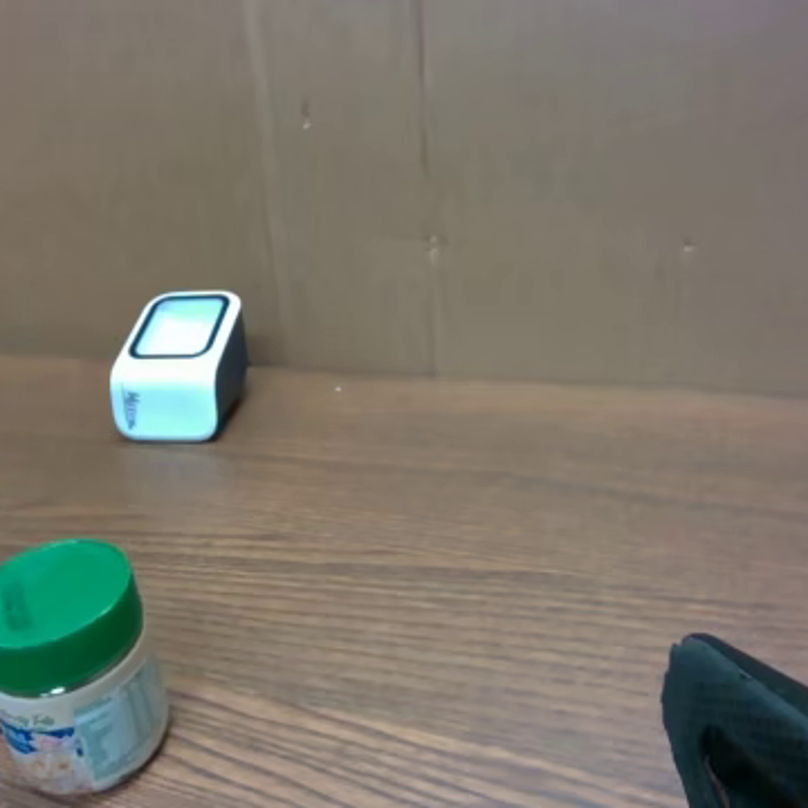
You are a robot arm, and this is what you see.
Determine the axial distance between the fingertips and the jar. (in centimeters) -> 14.0 cm
Does the jar appear on the right-hand side relative to the gripper? -> no
